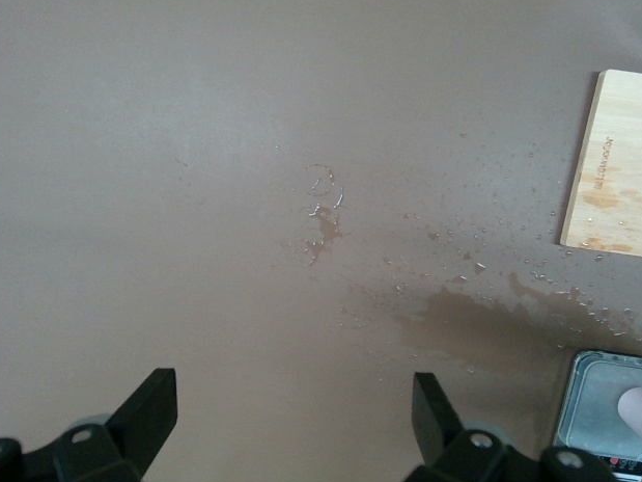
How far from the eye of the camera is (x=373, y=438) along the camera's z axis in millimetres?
629

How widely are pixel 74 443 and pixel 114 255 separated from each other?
0.548 m

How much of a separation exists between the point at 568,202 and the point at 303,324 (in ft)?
1.379

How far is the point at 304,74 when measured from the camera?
0.548 meters

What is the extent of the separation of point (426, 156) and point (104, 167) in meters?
0.458

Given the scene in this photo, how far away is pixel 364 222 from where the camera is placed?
578 millimetres

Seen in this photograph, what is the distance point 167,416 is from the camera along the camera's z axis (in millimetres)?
144

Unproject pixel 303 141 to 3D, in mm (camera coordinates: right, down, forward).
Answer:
(-25, -138, 562)

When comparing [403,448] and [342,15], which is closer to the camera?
[342,15]

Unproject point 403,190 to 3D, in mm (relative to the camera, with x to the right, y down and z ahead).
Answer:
(118, -71, 570)

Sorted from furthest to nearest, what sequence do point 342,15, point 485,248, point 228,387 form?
point 228,387 → point 485,248 → point 342,15

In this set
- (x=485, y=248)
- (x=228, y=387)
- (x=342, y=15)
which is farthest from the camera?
(x=228, y=387)

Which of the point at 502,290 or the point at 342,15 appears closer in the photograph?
the point at 342,15

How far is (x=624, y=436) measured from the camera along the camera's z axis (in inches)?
22.76

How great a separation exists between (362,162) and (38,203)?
0.473 meters

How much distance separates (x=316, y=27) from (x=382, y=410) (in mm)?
566

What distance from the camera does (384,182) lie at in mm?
569

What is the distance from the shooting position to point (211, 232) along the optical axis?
584 mm

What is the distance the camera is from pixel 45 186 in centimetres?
57.7

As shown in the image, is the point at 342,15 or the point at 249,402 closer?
the point at 342,15

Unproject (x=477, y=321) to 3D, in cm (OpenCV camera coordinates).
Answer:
(23.3, 12.0, 59.6)

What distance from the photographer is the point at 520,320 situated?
0.595m

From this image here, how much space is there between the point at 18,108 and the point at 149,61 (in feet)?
0.657
